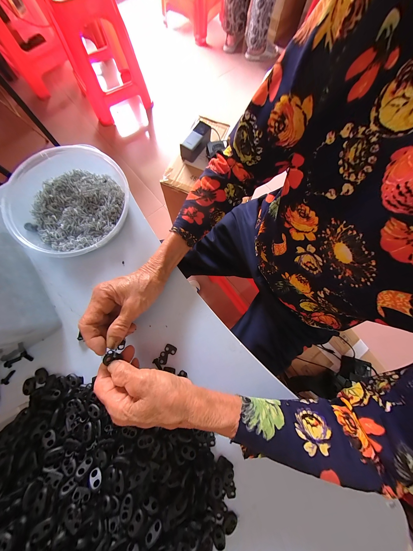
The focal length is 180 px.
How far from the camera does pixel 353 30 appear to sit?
0.147 meters

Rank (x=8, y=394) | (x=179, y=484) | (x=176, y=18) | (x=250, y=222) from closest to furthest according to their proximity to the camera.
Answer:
(x=179, y=484)
(x=8, y=394)
(x=250, y=222)
(x=176, y=18)

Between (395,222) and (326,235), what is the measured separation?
3.24 inches

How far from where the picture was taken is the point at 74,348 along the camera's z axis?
0.275m

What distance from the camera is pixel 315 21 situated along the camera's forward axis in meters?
0.173

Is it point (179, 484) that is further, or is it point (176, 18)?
point (176, 18)

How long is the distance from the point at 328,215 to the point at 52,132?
184.3 centimetres

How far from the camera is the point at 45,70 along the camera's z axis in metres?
1.172

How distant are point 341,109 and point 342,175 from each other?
0.197 feet

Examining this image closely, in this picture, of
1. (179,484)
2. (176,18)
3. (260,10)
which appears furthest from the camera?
(176,18)

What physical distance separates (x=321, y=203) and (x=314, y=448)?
27.7 centimetres

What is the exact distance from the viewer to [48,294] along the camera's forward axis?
28.9cm

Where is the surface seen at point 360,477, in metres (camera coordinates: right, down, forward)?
(0.155, 0.204, 0.180)

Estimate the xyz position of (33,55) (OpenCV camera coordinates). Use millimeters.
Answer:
(-1075, -1358, 1101)

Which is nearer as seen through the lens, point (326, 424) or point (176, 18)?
point (326, 424)

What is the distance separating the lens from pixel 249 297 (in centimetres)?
98.1

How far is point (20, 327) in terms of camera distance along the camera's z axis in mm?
207

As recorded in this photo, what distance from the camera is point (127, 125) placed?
126.5 cm

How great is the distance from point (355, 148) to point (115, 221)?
0.335m

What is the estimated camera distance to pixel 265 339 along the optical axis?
17.19 inches

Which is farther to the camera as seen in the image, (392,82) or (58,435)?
(58,435)

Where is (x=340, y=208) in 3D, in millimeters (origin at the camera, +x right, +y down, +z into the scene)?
(157, -79, 209)

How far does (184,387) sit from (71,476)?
0.559ft
